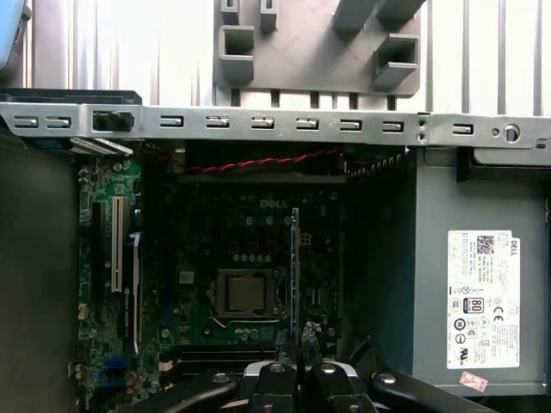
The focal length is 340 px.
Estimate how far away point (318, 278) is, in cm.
32.9
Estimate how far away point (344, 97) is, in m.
0.342
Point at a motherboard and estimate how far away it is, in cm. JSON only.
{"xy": [186, 275], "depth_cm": 32.1}
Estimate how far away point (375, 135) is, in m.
0.174
